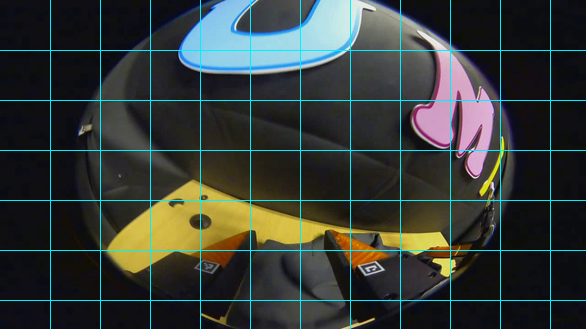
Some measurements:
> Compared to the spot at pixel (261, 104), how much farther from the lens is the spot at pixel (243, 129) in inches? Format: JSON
{"estimate_in": 1.2}
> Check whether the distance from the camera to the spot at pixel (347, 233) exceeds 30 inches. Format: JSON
{"estimate": false}
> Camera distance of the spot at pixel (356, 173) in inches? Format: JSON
{"estimate_in": 9.2}
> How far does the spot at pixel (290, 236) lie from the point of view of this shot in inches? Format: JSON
{"estimate_in": 12.7}
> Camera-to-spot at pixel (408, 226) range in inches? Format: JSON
{"estimate_in": 12.6}
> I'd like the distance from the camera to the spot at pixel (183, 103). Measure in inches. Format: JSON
{"estimate_in": 7.7}
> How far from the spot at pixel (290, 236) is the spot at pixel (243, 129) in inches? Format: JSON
{"estimate_in": 11.5}
